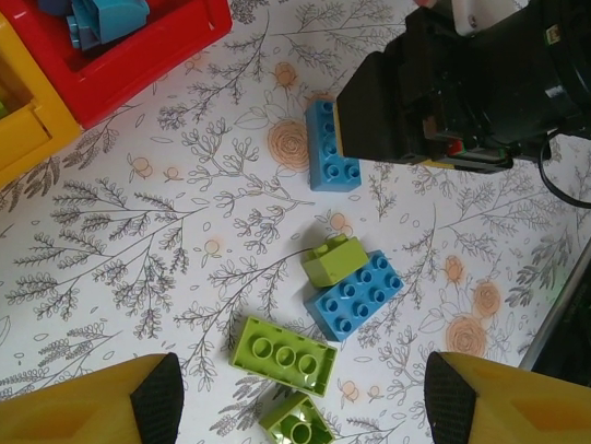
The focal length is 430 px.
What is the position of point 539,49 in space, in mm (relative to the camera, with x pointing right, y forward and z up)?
(99, 171, 70)

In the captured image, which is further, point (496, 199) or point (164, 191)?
point (496, 199)

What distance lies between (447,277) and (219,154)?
0.658 feet

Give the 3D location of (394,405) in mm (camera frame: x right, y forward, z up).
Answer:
(70, 299, -129)

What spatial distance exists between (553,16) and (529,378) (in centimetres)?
15.5

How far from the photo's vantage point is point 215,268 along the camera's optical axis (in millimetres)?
275

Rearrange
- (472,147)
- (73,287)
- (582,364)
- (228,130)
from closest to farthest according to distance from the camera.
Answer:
(472,147) → (73,287) → (228,130) → (582,364)

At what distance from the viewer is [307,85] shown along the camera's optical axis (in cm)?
32.9

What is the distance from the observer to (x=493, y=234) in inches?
14.34

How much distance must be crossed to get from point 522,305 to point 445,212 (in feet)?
0.346

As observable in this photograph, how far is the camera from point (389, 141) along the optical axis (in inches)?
8.48

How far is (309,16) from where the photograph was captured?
13.52 inches

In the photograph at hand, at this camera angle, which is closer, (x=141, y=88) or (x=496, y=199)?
(x=141, y=88)

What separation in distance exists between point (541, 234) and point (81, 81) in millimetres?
384

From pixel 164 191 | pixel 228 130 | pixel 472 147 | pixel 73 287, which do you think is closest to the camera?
pixel 472 147

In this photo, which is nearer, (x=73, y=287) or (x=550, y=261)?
(x=73, y=287)

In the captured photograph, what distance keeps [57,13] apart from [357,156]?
207 mm

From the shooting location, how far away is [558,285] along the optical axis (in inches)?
14.94

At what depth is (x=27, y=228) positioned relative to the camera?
0.792ft

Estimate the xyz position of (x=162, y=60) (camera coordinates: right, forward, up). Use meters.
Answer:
(-0.081, 0.255, 0.097)

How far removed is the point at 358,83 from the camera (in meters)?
0.232

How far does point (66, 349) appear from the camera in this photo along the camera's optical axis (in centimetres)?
23.6

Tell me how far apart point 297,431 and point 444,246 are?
0.593ft
